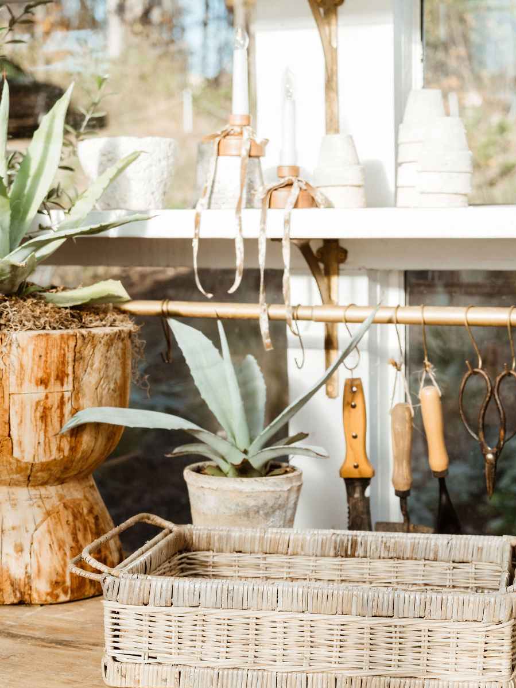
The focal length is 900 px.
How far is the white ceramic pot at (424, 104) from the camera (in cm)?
119.4
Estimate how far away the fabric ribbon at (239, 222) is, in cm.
119.1
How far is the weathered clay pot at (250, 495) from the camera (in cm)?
110.4
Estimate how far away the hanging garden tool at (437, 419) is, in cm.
117.2
